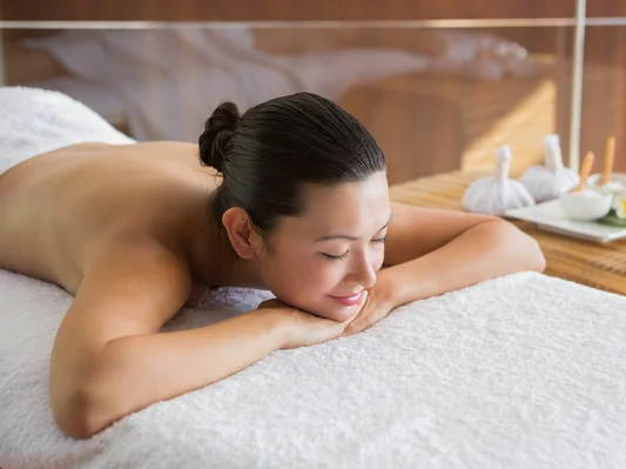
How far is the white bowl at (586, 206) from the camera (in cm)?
187.7
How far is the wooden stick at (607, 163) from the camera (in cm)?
204.1
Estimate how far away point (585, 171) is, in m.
1.98
